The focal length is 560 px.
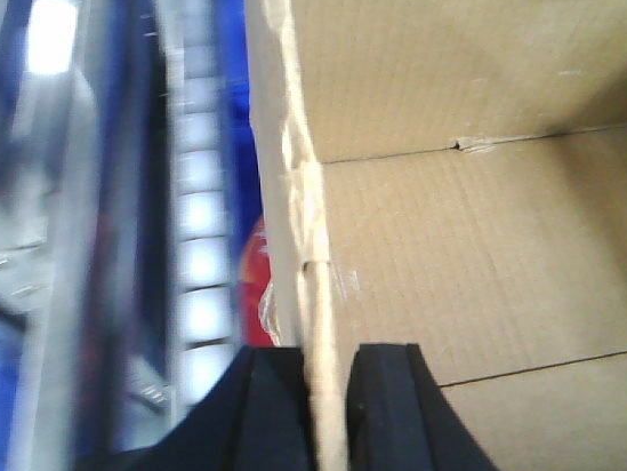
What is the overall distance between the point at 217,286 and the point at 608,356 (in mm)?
233

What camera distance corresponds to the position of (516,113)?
35.1cm

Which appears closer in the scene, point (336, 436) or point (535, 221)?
point (336, 436)

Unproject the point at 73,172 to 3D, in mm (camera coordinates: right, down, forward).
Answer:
(-160, -43, 381)

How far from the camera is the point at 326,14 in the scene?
25.5 cm

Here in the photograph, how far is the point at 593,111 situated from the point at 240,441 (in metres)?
0.359

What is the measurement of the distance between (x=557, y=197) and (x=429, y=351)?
0.446 ft

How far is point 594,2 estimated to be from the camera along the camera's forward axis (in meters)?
0.278

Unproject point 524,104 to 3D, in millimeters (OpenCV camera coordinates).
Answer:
(129, -80, 344)

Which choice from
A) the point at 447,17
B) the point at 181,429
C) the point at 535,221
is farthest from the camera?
the point at 535,221

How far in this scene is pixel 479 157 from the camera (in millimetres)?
369

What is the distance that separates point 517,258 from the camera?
332 millimetres

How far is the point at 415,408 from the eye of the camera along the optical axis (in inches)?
3.52

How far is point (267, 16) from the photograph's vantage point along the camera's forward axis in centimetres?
12.7

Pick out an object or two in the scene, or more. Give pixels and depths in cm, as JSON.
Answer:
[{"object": "carton", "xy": [504, 223], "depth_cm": 34.5}]

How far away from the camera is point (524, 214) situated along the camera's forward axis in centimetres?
34.9

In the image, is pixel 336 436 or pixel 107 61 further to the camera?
pixel 107 61

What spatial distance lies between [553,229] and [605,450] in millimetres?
126
